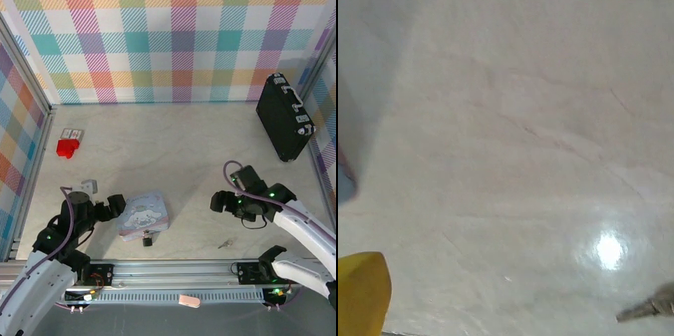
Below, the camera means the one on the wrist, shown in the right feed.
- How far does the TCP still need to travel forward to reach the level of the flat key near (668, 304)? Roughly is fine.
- 7 cm ahead.
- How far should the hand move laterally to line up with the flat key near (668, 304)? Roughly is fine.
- From here, 6 cm right.
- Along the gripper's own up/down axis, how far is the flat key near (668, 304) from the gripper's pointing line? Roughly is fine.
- Go 10 cm down.
